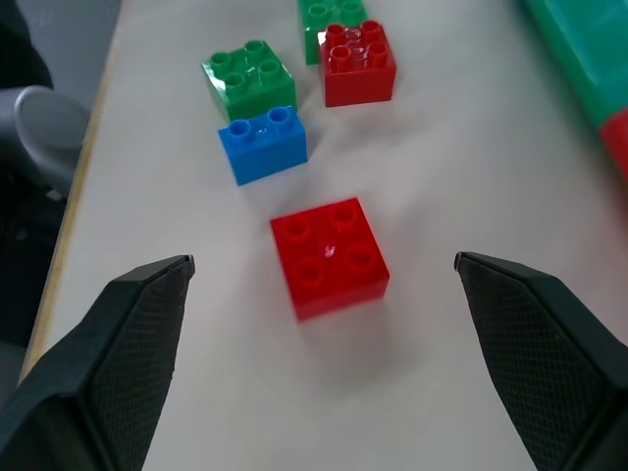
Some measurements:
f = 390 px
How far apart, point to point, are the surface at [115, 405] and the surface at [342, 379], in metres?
0.083m or so.
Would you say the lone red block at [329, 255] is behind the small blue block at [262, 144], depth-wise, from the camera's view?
Nope.
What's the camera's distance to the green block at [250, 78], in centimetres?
That's 17.0cm.
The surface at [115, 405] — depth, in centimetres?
It's 6.0cm away.
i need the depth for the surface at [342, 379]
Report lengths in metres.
Its depth is about 0.129m.
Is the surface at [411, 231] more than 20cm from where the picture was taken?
Nope.
